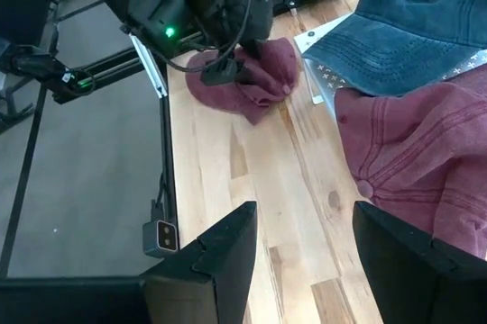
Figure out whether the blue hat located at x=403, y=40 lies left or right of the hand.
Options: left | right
right
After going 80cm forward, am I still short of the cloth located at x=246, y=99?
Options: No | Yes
No
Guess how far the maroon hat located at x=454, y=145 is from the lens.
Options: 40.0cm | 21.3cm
21.3cm
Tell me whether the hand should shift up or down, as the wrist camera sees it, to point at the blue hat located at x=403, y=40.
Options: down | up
up
